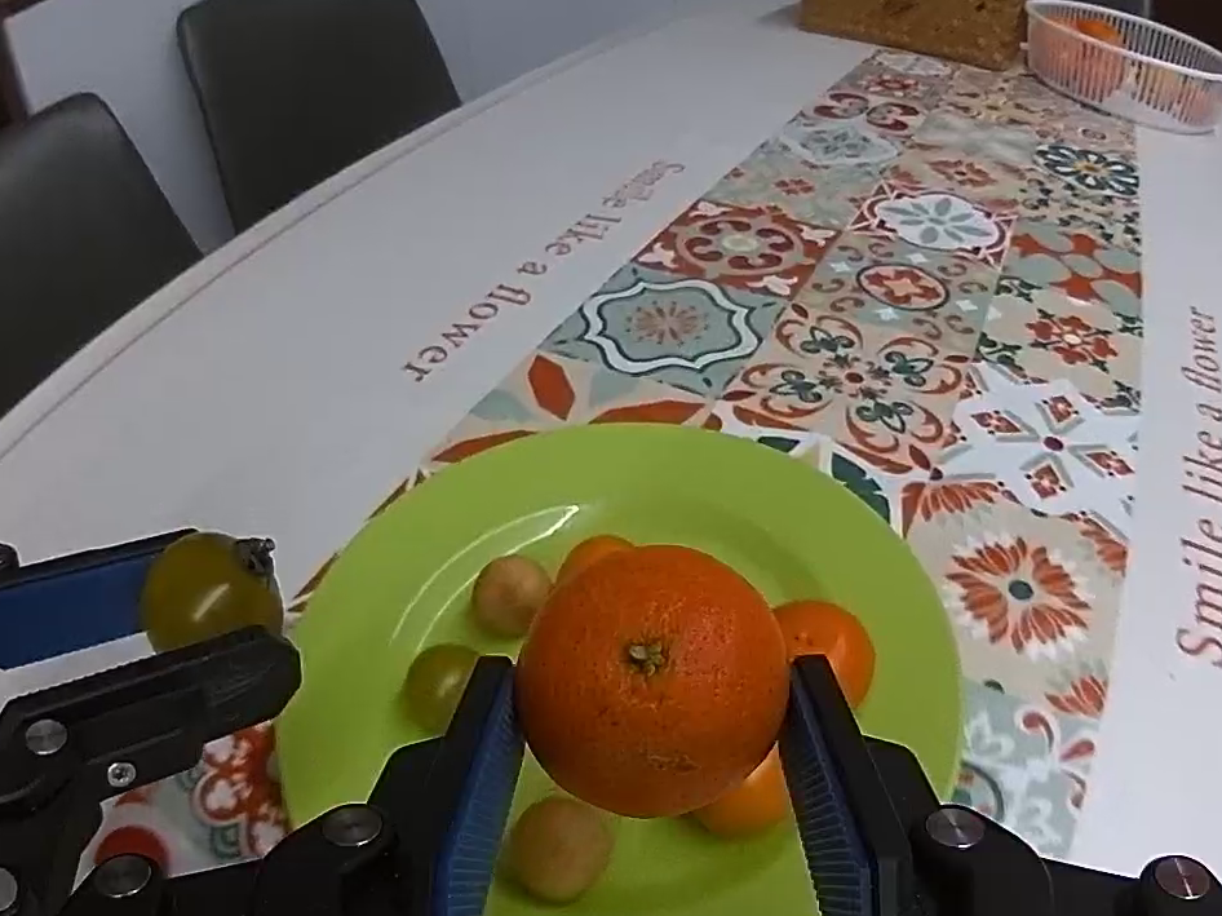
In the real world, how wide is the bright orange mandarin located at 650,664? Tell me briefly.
About 1.6 in.
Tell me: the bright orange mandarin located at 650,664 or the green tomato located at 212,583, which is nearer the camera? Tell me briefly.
The bright orange mandarin is nearer.
